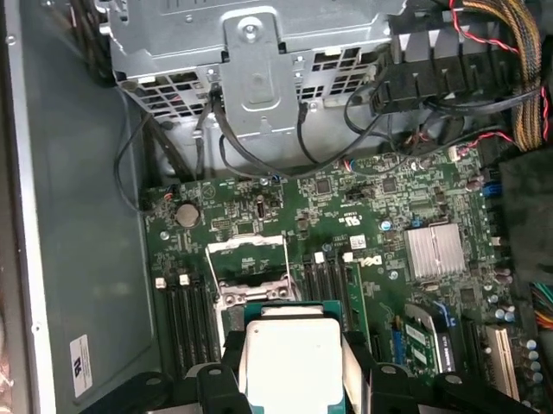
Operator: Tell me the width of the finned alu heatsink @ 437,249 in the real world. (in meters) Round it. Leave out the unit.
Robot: 0.05
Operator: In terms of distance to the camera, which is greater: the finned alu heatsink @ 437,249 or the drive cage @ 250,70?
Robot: finned alu heatsink
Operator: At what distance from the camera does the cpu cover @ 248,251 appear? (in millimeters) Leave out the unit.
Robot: 303
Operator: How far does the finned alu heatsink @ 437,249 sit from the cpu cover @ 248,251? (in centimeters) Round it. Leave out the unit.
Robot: 16
